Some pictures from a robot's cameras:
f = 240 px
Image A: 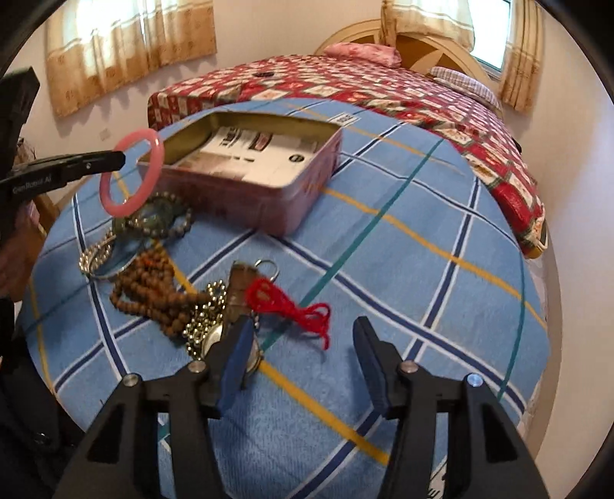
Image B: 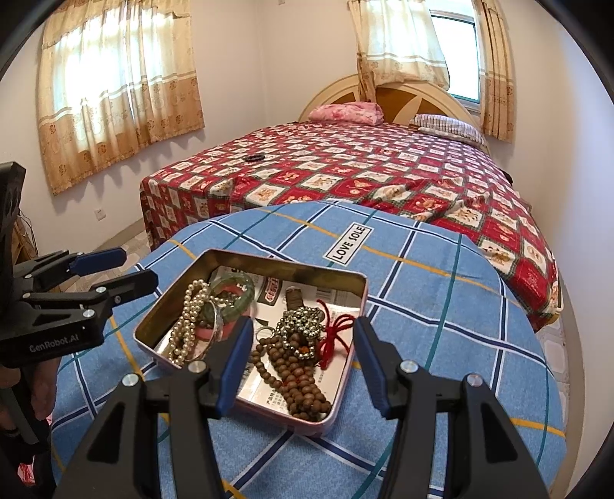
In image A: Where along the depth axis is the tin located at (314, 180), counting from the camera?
19.8 centimetres.
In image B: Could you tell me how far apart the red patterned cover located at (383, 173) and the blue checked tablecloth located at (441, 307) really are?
46.4 centimetres.
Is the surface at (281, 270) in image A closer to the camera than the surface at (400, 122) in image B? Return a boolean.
True
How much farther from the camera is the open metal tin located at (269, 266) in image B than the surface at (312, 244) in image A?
8.1 centimetres.
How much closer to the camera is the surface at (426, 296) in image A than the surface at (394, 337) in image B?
6.0 centimetres.
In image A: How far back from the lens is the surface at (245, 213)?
18.7 centimetres.
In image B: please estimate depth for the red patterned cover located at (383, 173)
57.8 centimetres.
